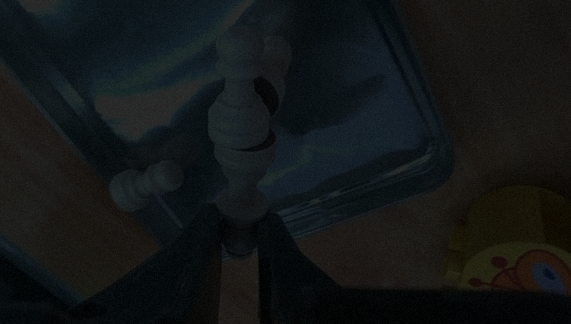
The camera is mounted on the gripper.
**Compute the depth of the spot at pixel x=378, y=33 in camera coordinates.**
15.3 centimetres

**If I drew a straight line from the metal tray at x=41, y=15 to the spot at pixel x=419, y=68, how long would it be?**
12.5 centimetres

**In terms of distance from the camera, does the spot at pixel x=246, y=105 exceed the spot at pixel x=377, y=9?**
No

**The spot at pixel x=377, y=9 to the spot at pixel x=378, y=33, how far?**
0.8 centimetres

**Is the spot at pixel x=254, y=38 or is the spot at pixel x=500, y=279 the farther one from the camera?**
The spot at pixel x=500, y=279

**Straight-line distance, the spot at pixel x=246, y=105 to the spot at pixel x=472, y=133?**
9.0 centimetres

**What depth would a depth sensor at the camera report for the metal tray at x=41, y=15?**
16.1 centimetres

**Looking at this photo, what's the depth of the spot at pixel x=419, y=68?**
15.1 centimetres

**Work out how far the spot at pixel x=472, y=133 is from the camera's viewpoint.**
17.1 centimetres

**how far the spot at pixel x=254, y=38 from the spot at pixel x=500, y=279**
11.3 centimetres

